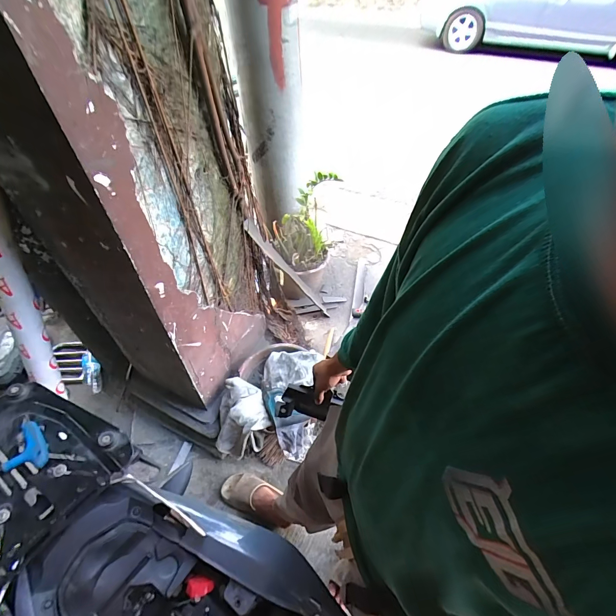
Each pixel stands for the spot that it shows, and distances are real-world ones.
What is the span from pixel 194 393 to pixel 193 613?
33.79 inches

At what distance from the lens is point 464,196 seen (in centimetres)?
25.6

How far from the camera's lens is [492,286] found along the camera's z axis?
214mm

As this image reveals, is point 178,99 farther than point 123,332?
No

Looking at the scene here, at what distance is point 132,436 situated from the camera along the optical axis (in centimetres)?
154.3

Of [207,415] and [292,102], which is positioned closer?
[207,415]

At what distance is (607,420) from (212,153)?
0.98 m

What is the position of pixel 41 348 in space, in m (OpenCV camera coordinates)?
(-0.893, 0.134, 1.106)

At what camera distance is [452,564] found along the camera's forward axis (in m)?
0.25

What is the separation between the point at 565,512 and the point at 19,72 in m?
0.82

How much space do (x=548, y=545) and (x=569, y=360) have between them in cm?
9.8

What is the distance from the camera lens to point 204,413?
1389 mm

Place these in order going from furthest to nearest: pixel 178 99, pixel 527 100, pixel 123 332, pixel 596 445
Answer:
pixel 123 332
pixel 178 99
pixel 527 100
pixel 596 445

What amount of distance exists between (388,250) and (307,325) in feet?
3.03

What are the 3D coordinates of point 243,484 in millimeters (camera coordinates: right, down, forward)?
(-257, 704, 1314)

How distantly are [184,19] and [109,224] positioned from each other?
448mm

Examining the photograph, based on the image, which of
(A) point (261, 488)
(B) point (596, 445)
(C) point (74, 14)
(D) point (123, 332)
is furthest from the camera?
(A) point (261, 488)

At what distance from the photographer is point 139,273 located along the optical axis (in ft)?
2.66

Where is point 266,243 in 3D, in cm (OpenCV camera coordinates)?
(-17.1, -26.3, 135.6)

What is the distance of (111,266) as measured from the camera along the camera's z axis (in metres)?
0.85

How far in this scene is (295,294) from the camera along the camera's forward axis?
6.758 ft

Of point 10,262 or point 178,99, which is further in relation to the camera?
point 10,262

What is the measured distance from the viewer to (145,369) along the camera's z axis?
138.1 centimetres
